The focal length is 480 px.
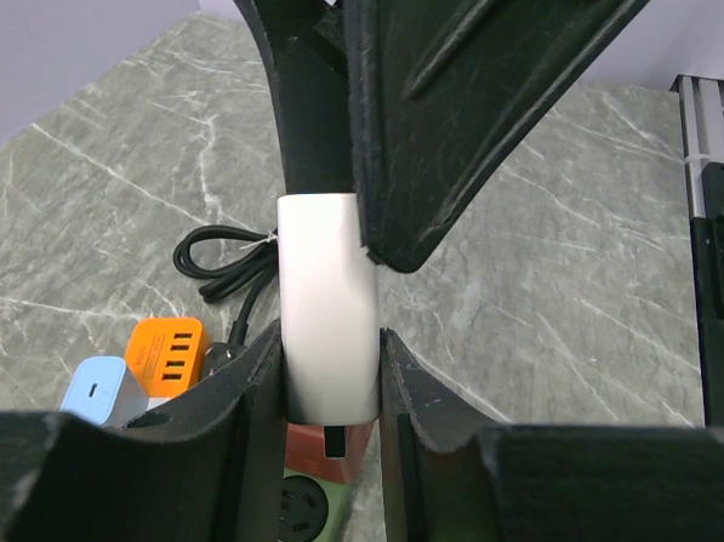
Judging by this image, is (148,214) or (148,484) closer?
(148,484)

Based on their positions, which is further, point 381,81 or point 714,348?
point 714,348

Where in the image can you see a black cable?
[248,271]

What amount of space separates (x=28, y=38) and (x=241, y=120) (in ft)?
0.823

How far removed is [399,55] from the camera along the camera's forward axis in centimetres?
9.2

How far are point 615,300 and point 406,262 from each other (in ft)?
1.126

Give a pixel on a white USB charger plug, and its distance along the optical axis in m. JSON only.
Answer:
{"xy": [326, 314], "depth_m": 0.118}

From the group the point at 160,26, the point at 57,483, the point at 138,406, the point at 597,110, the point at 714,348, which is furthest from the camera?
the point at 160,26

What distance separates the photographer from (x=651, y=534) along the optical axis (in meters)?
0.029

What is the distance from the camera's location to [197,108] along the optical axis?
567mm

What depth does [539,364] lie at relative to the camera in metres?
0.343

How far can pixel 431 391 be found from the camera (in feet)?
0.303

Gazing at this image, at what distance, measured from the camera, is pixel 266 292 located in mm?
386

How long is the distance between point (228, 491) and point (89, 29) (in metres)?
0.702

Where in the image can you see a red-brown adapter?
(330,454)

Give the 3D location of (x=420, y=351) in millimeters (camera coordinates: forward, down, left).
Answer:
(351, 59, -43)

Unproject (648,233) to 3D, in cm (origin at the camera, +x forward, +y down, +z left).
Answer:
(42.7, -3.4, -25.8)

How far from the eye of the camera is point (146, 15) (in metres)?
0.673

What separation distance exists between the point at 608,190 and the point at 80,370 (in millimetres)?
467

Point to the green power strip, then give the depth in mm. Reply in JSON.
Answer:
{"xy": [289, 517], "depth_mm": 250}

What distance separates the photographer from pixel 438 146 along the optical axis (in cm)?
9.7
